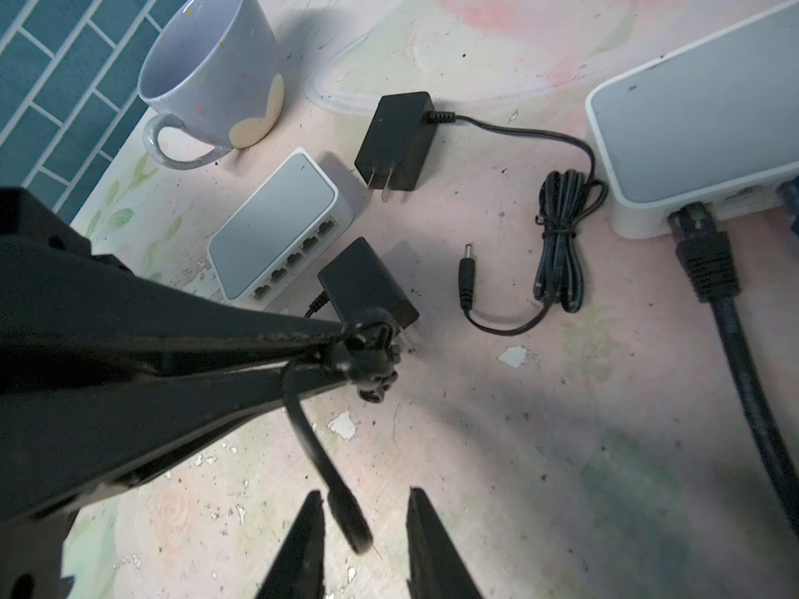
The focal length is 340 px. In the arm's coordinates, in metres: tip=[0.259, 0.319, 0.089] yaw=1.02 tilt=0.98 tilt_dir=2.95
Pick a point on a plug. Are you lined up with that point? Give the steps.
Plug: pixel (349, 520)
Spot straight below the gripper: (433, 494)
Offset right in the picture: about 0.011 m (measured in the arm's xy plane; from this camera angle, the point appears left of the landing spot)
Offset up in the picture: about 0.000 m
Picture right, in the arm's axes = (cos(yaw), sin(yaw)) = (cos(1.02), sin(1.02)) = (0.523, 0.852)
Picture up, in the arm's axes = (-sin(yaw), cos(yaw)) = (-0.852, 0.523)
Move = offset right * picture right + offset up * picture up = 0.011 * (0.523, 0.852) + 0.000 * (-0.852, 0.523) = (0.006, 0.009) m
Goal = tip + move = (0.259, 0.319) + (0.006, 0.009) = (0.265, 0.328) m
Distance to move = sqrt(0.006^2 + 0.009^2) = 0.011 m
Lined up (within 0.02 m)? 0.011 < 0.02, so yes
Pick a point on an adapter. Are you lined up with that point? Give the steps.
Adapter: pixel (363, 282)
Spot straight below the gripper: (433, 494)
Offset right in the picture: about -0.020 m
Offset up in the picture: about 0.096 m
Picture right, in the arm's axes = (cos(yaw), sin(yaw)) = (cos(1.02), sin(1.02)) = (0.523, 0.852)
Picture up, in the arm's axes = (-sin(yaw), cos(yaw)) = (-0.852, 0.523)
Move = offset right * picture right + offset up * picture up = -0.020 * (0.523, 0.852) + 0.096 * (-0.852, 0.523) = (-0.092, 0.033) m
Goal = tip + move = (0.259, 0.319) + (-0.092, 0.033) = (0.167, 0.352) m
Distance to move = sqrt((-0.092)^2 + 0.033^2) = 0.098 m
Lined up (within 0.02 m)? 0.098 >= 0.02, so no
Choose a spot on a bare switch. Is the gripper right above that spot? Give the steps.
Bare switch: pixel (278, 228)
Spot straight below the gripper: (433, 494)
Offset right in the picture: about -0.086 m
Offset up in the picture: about 0.153 m
Picture right, in the arm's axes = (cos(yaw), sin(yaw)) = (cos(1.02), sin(1.02)) = (0.523, 0.852)
Picture up, in the arm's axes = (-sin(yaw), cos(yaw)) = (-0.852, 0.523)
Move = offset right * picture right + offset up * picture up = -0.086 * (0.523, 0.852) + 0.153 * (-0.852, 0.523) = (-0.175, 0.007) m
Goal = tip + move = (0.259, 0.319) + (-0.175, 0.007) = (0.084, 0.326) m
Distance to move = sqrt((-0.175)^2 + 0.007^2) = 0.175 m
Lined up (within 0.02 m)? 0.175 >= 0.02, so no
